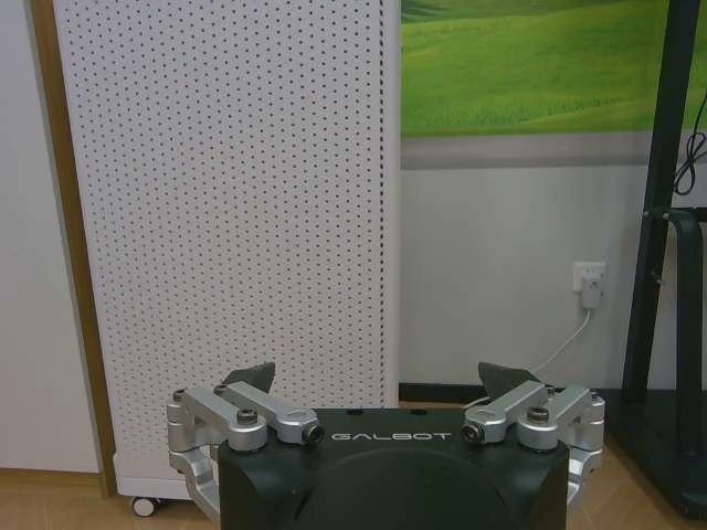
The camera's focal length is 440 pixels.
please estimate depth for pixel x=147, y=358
around 79.9 centimetres
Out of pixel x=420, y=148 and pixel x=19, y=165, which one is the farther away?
pixel x=420, y=148
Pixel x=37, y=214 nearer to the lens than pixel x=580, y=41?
yep
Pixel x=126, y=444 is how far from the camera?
around 84.7 centimetres
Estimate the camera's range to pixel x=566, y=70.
around 108.1 centimetres
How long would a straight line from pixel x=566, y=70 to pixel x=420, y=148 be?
around 40.6 centimetres
